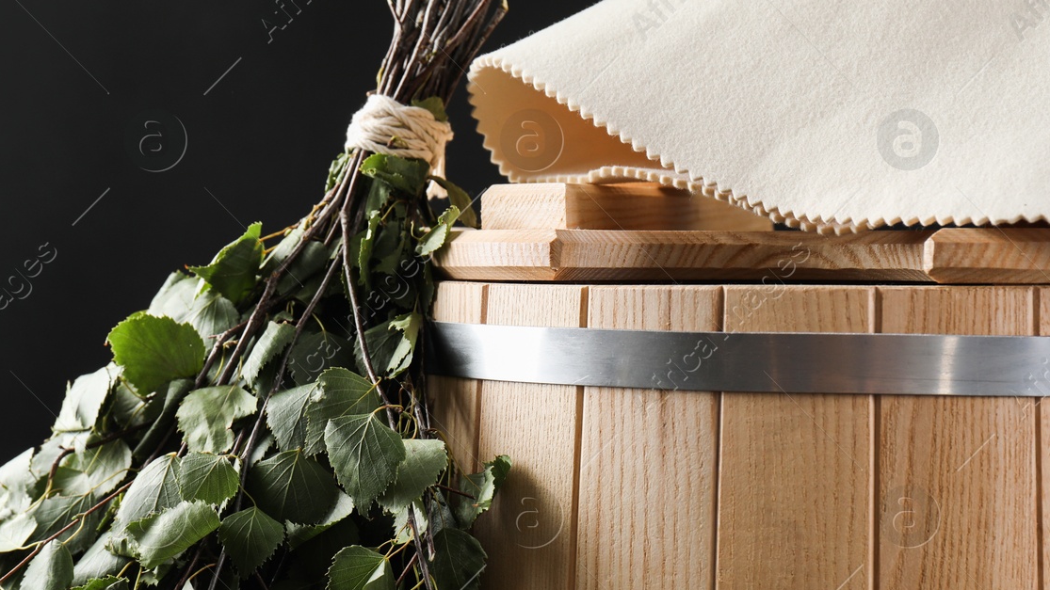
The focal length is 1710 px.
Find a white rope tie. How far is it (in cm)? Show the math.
Pixel: (398, 131)
Endpoints: (351, 119), (446, 145)
Size in the image = √((446 − 351)² + (145 − 119)²) = 98 px
True size ≈ 5.1 cm
Depth = focal length × true size / size in the image = 1710 × 5.1 / 98 = 89.0 cm
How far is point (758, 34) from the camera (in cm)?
79.9
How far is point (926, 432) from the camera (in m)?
0.740
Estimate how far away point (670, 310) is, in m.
0.758
